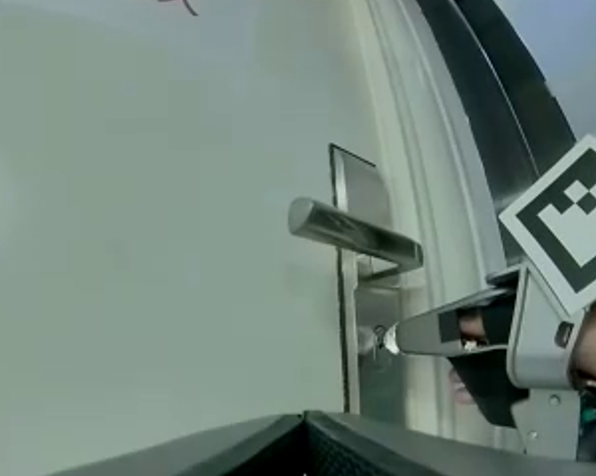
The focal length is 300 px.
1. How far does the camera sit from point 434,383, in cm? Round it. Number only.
25
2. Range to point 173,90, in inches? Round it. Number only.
9
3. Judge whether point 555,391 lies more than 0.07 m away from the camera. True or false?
True
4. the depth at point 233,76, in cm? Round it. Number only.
26
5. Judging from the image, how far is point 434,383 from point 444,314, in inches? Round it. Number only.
5
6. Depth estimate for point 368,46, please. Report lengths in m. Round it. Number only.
0.44
